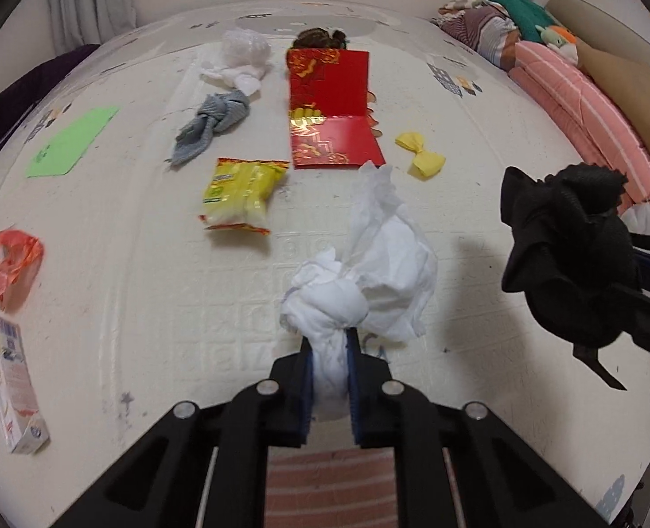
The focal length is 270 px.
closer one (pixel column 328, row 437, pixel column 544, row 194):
pixel column 544, row 194
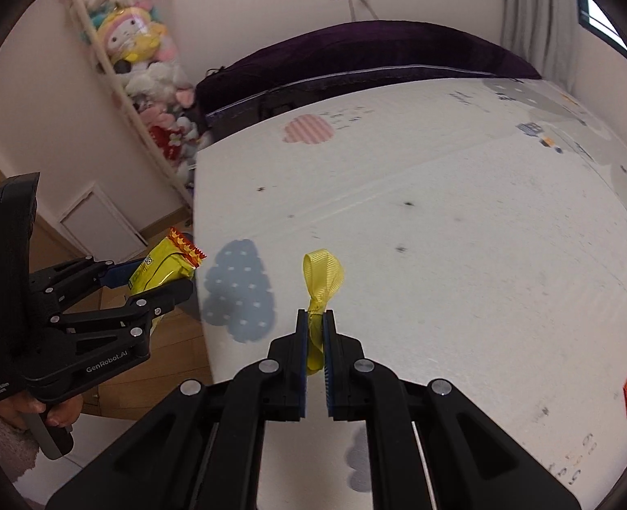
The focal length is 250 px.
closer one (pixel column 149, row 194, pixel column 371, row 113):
pixel column 371, row 113
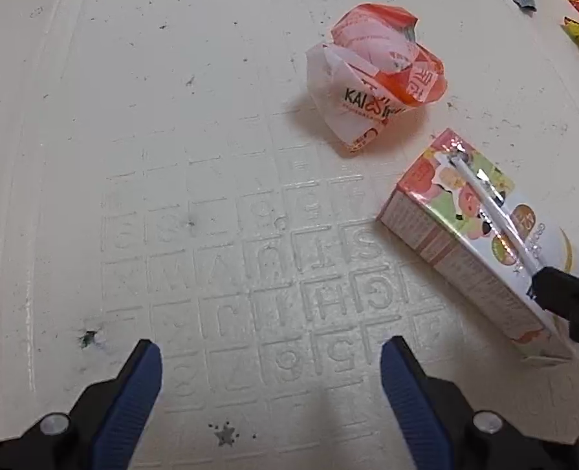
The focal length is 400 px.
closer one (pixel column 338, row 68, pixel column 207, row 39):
pixel column 338, row 68
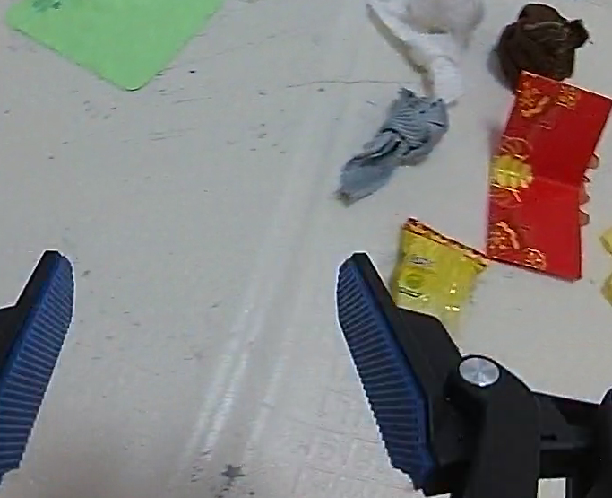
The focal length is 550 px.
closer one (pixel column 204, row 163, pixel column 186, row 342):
pixel column 186, row 342
